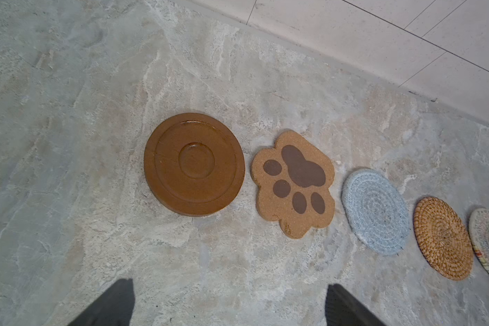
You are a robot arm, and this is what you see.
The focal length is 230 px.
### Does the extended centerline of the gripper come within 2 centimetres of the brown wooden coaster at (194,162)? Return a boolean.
False

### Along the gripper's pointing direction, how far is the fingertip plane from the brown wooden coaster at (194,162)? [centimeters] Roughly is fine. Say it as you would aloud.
Sixteen centimetres.

